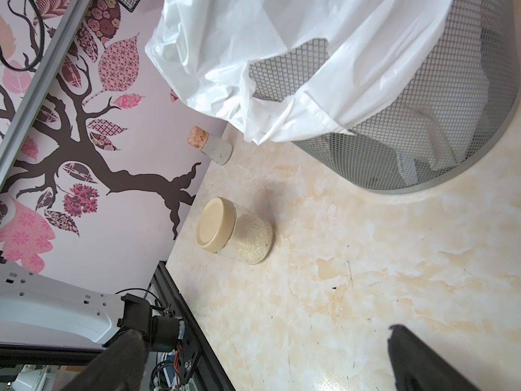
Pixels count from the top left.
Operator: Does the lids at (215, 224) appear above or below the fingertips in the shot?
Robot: above
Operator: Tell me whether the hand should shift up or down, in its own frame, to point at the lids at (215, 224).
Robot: down
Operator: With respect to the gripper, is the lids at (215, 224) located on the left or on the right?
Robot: left
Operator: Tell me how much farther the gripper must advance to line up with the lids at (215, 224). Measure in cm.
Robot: 26.9 cm
